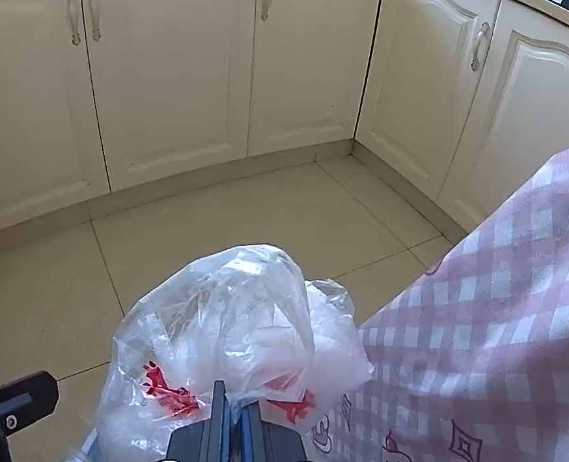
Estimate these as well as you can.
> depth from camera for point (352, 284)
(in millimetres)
Approximately 1023 mm.
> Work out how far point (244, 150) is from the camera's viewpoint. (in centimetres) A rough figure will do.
It's roughly 124 cm from the lens.
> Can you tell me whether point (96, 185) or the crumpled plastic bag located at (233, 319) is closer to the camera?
Pretty sure it's the crumpled plastic bag located at (233, 319).
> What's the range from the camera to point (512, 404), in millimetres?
It's 136 mm away.
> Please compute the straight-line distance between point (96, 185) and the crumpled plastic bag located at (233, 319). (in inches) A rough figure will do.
It's about 40 in.
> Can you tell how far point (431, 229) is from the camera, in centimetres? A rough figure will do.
Point (431, 229) sits about 125 cm away.
